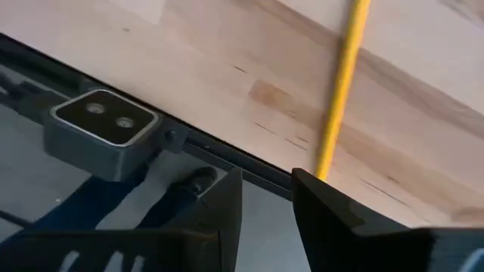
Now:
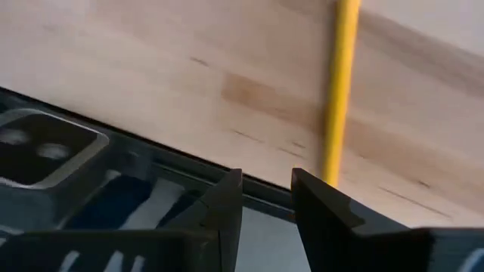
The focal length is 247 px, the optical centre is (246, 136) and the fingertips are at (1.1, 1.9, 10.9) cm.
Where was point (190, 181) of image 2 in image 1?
[212, 159]
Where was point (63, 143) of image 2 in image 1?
[131, 118]
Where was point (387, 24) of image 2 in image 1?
[378, 60]
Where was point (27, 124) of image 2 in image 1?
[101, 99]
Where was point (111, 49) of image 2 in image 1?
[171, 50]
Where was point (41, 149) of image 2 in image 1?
[118, 121]
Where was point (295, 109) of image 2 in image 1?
[303, 112]
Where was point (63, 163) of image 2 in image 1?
[136, 133]
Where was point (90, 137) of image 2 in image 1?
[150, 117]
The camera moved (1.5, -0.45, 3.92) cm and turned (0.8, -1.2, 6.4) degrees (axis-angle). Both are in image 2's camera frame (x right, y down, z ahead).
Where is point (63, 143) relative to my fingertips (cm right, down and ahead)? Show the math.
In image 1: (131, 118)
Lens distortion: small
With the camera's turn undone = (131, 118) rotated by (-0.8, 1.2, -6.4) degrees = (136, 134)
Shift in x = 136 - 63 = 73 px
Pixels from centre = 136 - 246 = -110 px
Depth = (focal length * move right - pixels from centre * move ahead) / shift = (247 * 1.5 - (-110) * 3.92) / 73 = (370.5 - (-431.2)) / 73 = 801.7 / 73 = 11.0 cm
Right of the camera ≈ -8.3 cm
Down from the camera ≈ 0.3 cm
From the fingertips = (right, down, depth) - fingertips = (-8.3, 0.3, 11.0) - (1.1, 1.9, 10.9) = (-9.4, -1.6, 0.1) cm
Is that point where the fingertips would close? no
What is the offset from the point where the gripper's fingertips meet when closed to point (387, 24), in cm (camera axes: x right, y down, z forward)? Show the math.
In image 1: (378, 60)
Lens distortion: small
With the camera's turn undone = (378, 60) rotated by (-0.8, 1.2, -6.4) degrees = (375, 48)
Shift in y = 48 - 24 = 24 px
Pixels from centre = 48 - 136 = -88 px
Depth = (focal length * move down - pixels from centre * move ahead) / shift = (247 * (-0.45) - (-88) * 3.92) / 24 = (-111.15 - (-344.96)) / 24 = 233.81 / 24 = 9.7 cm
Right of the camera = (x - centre x) * depth / focal length = (387 - 246) * 9.7 / 247 = 5.5 cm
Down from the camera = (y - centre y) * depth / focal length = (24 - 136) * 9.7 / 247 = -4.4 cm
From the fingertips = (right, down, depth) - fingertips = (5.5, -4.4, 9.7) - (1.1, 1.9, 10.9) = (4.4, -6.3, -1.2) cm
Is that point where the fingertips would close? no
